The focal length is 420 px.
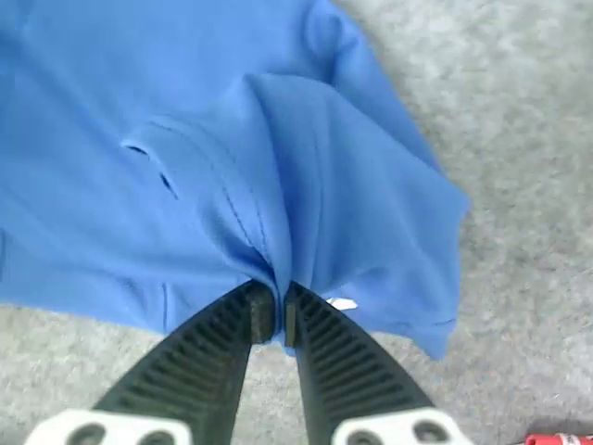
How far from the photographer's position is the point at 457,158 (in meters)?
0.198

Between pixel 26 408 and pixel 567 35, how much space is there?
1.131 feet

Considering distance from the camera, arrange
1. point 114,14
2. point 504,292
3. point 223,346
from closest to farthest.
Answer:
point 223,346, point 114,14, point 504,292

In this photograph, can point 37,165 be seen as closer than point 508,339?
Yes

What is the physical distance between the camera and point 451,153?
197 mm

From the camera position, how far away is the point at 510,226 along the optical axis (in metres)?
0.211

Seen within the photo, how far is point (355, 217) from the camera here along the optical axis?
0.569 feet

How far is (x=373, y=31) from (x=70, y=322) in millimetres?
212

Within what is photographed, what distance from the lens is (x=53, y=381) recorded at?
0.794 feet

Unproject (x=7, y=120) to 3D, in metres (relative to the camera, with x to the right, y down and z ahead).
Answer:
(-0.131, -0.045, 0.184)

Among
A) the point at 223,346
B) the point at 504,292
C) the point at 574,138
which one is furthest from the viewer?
the point at 504,292

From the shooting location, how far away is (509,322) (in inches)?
9.11

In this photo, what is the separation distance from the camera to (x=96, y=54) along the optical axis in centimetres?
17.6

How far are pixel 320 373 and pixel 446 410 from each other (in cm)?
20.0

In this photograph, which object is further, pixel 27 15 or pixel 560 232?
pixel 560 232

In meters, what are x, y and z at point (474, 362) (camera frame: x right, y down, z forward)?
(0.098, 0.081, 0.242)

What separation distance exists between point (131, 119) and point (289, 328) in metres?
0.121

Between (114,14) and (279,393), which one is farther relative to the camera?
(279,393)

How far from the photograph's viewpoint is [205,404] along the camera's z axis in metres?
0.083

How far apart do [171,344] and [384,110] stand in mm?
126

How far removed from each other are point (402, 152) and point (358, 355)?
100mm

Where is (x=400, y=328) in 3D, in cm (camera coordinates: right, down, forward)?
(4.7, 5.2, 20.4)

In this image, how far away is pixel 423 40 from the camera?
17.8 centimetres
